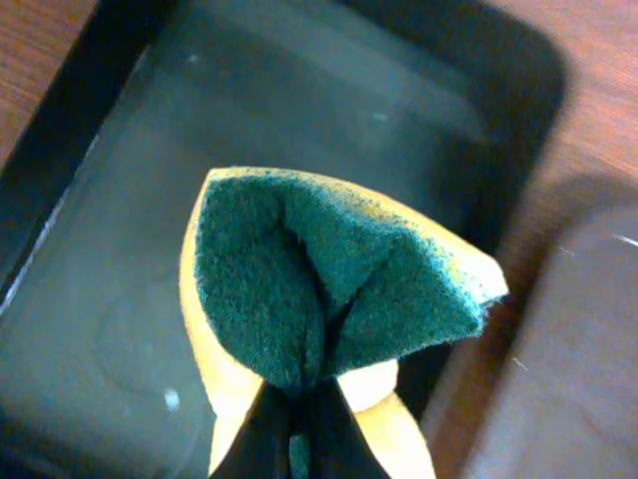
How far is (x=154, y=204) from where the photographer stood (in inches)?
7.79

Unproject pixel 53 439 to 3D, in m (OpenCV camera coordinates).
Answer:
(-0.118, 0.089, 0.187)

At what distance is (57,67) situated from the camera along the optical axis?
0.201 metres

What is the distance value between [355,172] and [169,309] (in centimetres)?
10.9

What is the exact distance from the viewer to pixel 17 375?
0.186m

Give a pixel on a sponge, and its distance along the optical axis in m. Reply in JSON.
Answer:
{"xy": [330, 288], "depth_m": 0.094}

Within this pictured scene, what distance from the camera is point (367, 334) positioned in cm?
9.1

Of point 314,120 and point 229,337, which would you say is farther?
point 314,120

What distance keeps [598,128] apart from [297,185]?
21.3 cm

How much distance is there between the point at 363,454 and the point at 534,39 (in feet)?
0.616

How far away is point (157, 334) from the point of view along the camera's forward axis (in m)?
0.195

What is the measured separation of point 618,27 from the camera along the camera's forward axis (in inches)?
9.36

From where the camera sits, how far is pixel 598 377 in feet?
0.729

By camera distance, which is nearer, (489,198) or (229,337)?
(229,337)

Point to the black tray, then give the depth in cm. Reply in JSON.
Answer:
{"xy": [36, 228], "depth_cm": 18.5}

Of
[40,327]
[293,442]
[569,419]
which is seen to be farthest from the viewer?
[569,419]

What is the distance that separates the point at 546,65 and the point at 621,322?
13.7cm

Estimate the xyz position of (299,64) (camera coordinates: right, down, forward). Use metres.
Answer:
(-0.010, -0.085, 0.211)

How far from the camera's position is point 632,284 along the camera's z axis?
22.8 cm
